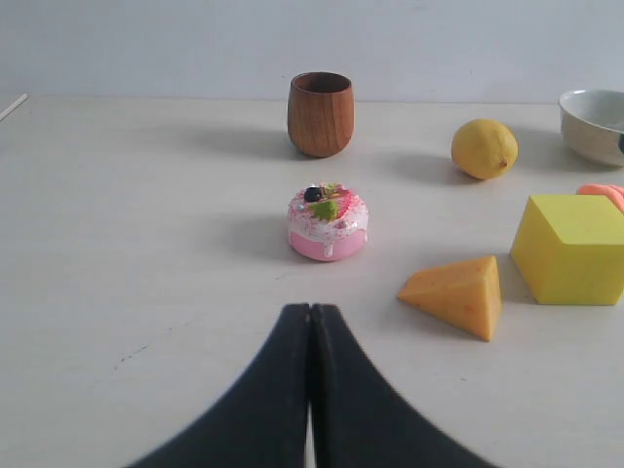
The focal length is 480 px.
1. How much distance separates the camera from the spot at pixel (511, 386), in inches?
Around 11.7 in
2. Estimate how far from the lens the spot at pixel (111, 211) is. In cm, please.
Around 45.5 cm
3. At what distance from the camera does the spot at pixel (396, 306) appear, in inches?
Around 13.8 in
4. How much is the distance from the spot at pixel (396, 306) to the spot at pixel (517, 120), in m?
Around 0.392 m
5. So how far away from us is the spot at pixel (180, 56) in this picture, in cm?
Around 65.0 cm
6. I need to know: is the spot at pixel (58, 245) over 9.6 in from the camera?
Yes
